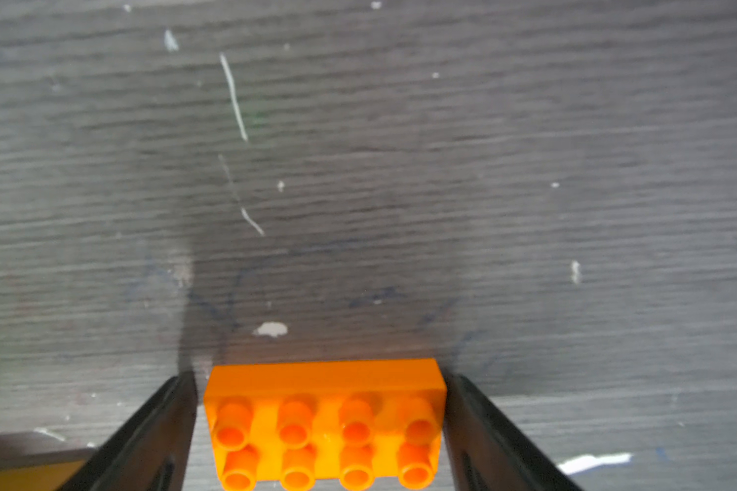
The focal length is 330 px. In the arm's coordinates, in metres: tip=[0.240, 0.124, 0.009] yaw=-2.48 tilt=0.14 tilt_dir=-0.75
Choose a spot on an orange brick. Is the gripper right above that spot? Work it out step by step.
Orange brick: pixel (325, 421)
Going straight down, the gripper lands at: (331, 391)
Offset right in the picture: about -0.001 m
Offset up in the picture: about 0.000 m
Picture right, in the arm's axes = (cos(yaw), sin(yaw)) = (cos(-2.48), sin(-2.48)) = (-0.789, -0.614)
Picture up, in the arm's axes = (-sin(yaw), cos(yaw)) = (0.614, -0.789)
Move = offset right * picture right + offset up * picture up = -0.001 * (-0.789, -0.614) + 0.000 * (0.614, -0.789) = (0.001, 0.001) m
Target = tip + move = (0.240, 0.124) + (0.001, 0.001) = (0.241, 0.125) m
Length of the move = sqrt(0.001^2 + 0.001^2) = 0.001 m
Lined up (within 0.02 m)? 0.001 < 0.02, so yes
